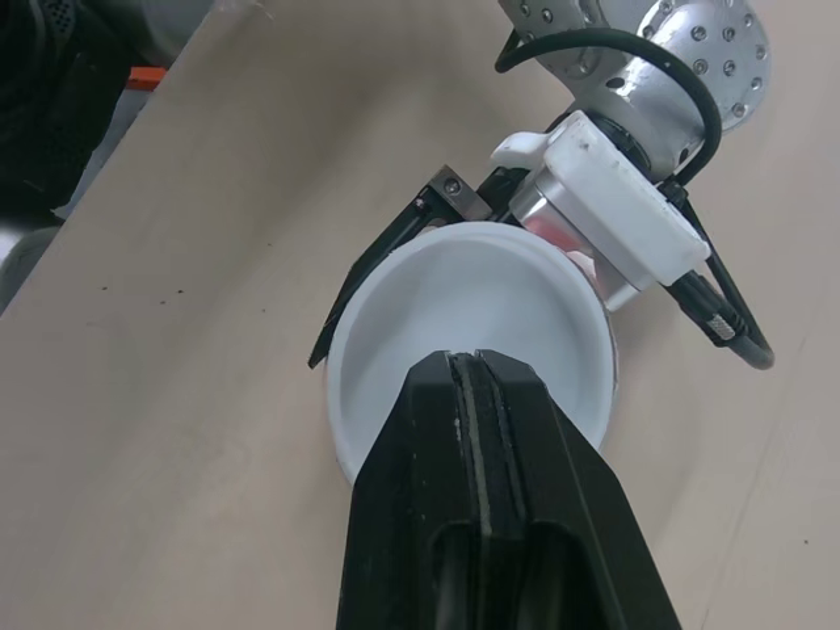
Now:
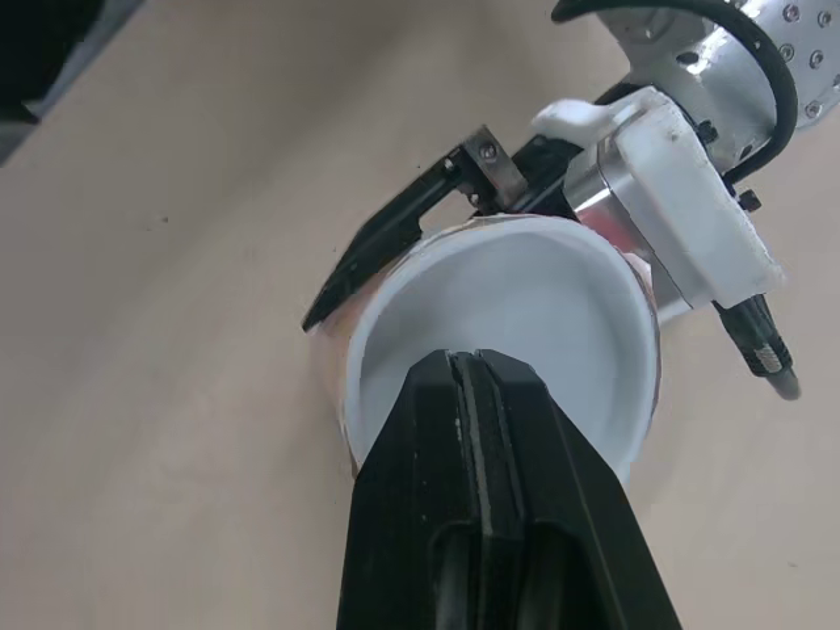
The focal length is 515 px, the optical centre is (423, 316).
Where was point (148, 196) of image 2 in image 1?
[165, 269]
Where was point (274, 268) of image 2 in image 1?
[283, 319]
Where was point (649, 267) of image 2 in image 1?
[591, 260]
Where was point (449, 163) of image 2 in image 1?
[420, 201]
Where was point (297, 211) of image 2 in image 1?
[297, 266]
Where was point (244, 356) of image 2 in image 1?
[264, 402]
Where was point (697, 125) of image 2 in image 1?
[631, 144]
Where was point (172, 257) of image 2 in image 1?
[191, 321]
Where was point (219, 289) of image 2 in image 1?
[236, 344]
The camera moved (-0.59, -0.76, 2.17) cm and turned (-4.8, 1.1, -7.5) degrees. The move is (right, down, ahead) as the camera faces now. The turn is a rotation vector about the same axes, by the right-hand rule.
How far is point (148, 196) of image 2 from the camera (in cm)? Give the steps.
Same point in image 1: (165, 269)
Lens distortion: small
Corrected for the turn = (165, 269) rotated by (4.8, -1.1, 7.5) degrees = (160, 190)
Disparity in x = 160 - 148 = 12 px
Pixels from centre = 160 - 423 = -263 px
Depth = (focal length × move right - pixels from centre × move ahead) / disparity = (515 × (-0.59) - (-263) × 2.17) / 12 = (-303.85 - (-570.71)) / 12 = 266.86 / 12 = 22.2 cm
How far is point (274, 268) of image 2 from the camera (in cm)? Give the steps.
Same point in image 1: (283, 319)
Lens distortion: small
Corrected for the turn = (283, 319) rotated by (4.8, -1.1, 7.5) degrees = (275, 257)
Disparity in y = 257 - 268 = -11 px
Pixels from centre = 257 - 316 = -59 px
Depth = (focal length × move down - pixels from centre × move ahead) / disparity = (515 × (-0.76) - (-59) × 2.17) / (-11) = (-391.4 - (-128.03)) / (-11) = -263.37 / (-11) = 23.9 cm
